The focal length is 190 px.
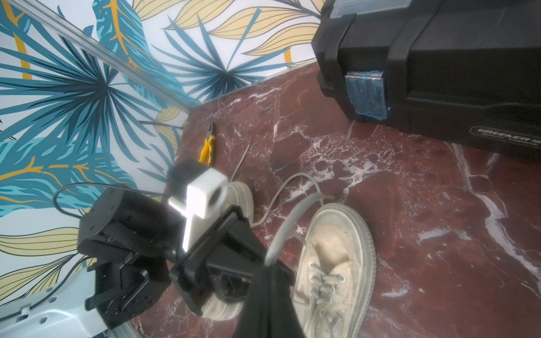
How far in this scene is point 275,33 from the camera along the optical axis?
0.46 meters

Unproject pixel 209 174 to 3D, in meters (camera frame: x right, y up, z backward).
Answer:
(-0.049, -0.006, -0.167)

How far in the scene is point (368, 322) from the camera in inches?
9.98

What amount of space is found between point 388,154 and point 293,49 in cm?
34.0

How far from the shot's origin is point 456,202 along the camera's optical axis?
0.24 metres

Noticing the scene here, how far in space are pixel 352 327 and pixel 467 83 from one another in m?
0.27

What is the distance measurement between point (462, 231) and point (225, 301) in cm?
28.9

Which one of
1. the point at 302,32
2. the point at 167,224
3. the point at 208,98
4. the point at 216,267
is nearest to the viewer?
the point at 216,267

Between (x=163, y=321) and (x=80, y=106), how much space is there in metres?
0.62

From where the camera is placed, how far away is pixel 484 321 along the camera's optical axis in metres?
0.20

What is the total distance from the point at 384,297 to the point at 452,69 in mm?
256

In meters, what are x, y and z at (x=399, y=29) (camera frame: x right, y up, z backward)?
(0.121, 0.116, -0.172)

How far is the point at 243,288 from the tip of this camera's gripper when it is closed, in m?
0.13

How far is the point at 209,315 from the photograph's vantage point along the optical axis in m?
0.34

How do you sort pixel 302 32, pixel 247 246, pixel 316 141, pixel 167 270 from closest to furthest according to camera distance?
pixel 247 246 → pixel 167 270 → pixel 316 141 → pixel 302 32

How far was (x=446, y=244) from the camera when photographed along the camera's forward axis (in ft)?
0.77

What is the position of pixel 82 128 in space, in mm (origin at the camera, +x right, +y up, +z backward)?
(-559, 108, -578)

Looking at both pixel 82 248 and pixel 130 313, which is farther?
pixel 130 313

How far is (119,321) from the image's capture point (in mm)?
232

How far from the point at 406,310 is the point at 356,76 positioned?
0.28 m

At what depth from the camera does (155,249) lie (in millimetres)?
217

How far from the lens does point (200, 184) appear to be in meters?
0.15

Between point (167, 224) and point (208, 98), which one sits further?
point (208, 98)

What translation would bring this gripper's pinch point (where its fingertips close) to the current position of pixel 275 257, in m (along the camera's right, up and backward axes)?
(0.005, 0.007, -0.003)

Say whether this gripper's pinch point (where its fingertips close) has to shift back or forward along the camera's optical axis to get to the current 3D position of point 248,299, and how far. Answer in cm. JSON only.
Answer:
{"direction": "back", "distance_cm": 2.4}

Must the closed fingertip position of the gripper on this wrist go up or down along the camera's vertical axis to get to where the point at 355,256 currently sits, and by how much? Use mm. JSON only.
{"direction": "down", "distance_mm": 58}

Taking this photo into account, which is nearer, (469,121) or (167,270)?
(469,121)
